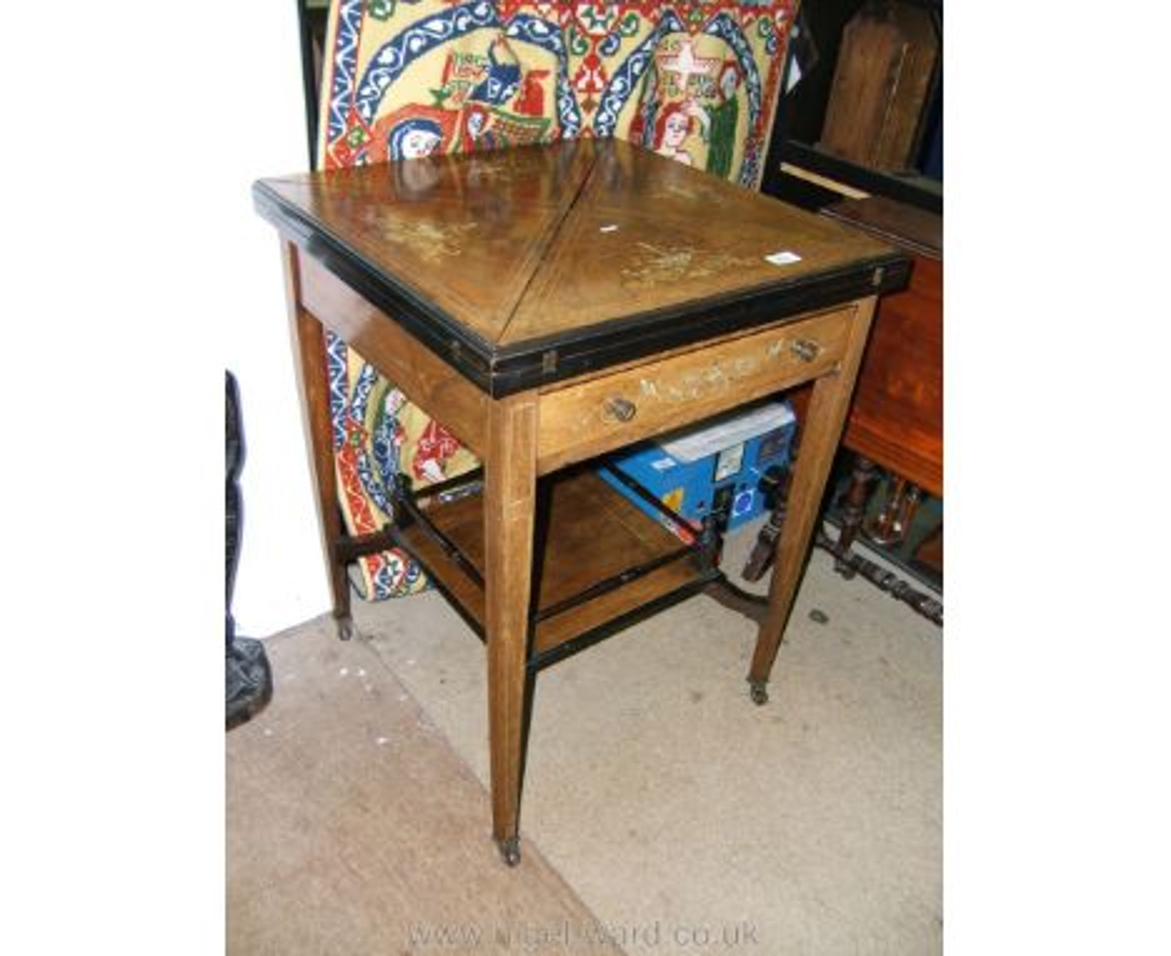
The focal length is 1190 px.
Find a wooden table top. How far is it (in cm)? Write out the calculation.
Pixel: (569, 256)
Edges: (258, 206), (904, 276)
Span in pixels = sqrt((904 - 258)^2 + (276 - 206)^2) = 650 px
Physical span: about 82.0 cm
Distance from the camera = focal length * physical span / span in pixels = 1190 * 82.0 / 650 = 150.1 cm
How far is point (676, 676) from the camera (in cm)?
214.1
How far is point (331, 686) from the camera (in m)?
2.052
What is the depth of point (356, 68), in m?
1.662
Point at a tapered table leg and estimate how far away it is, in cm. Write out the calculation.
Pixel: (509, 604)
Edges: (509, 864), (514, 399)
Span in pixels = sqrt((514 - 509)^2 + (864 - 399)^2) = 465 px
Physical span: about 56.7 cm
Distance from the camera = focal length * physical span / span in pixels = 1190 * 56.7 / 465 = 145.1 cm
